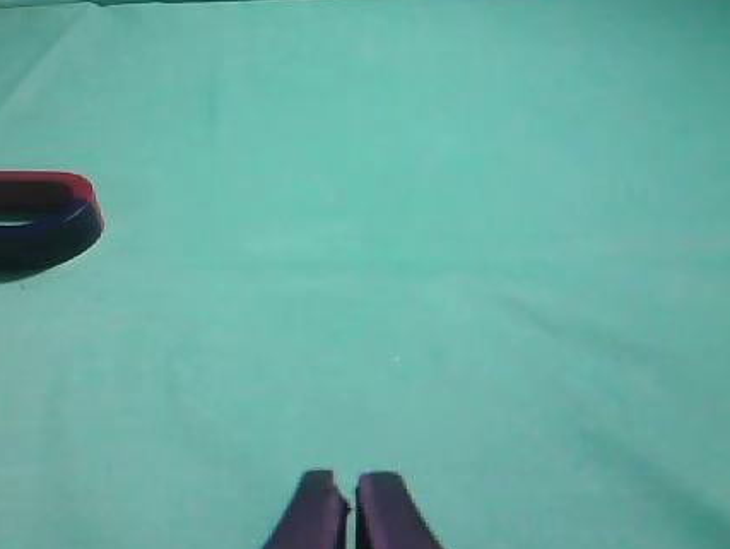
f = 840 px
Distance of the spot at pixel x=684, y=168 from the lens in cm? A rough figure will do. Reply in plain English.
Estimated at 42cm.

Report the depth value at the spot at pixel x=103, y=262. (Unit: cm) A rough figure will do. Reply in plain English.
Looks like 37cm.

in the picture how much farther away the spot at pixel x=363, y=224 is than the spot at pixel x=443, y=370
(Unit: cm) A rough figure will do. Reply in plain English.
Something like 7cm.

